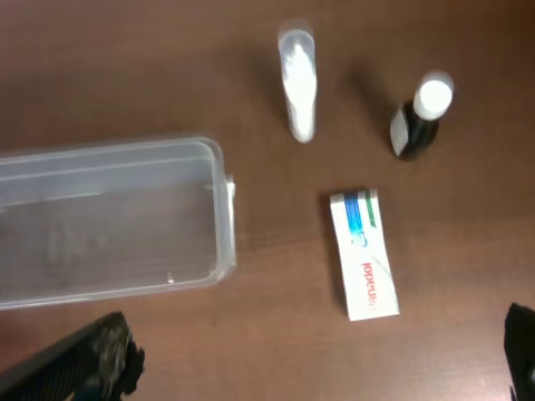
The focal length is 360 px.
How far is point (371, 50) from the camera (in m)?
0.457
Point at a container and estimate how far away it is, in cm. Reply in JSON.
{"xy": [94, 223], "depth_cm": 40.9}
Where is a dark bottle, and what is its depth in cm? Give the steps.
Location: (415, 121)
Edges: (403, 106), (438, 123)
Size in the image = sqrt((438 - 403)**2 + (123 - 106)**2) = 39 px
Real size ~ 3.9 cm
Depth = focal length * real size / size in the image = 360 * 3.9 / 39 = 36.0 cm
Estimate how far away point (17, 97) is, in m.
0.452
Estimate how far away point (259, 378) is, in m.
0.370
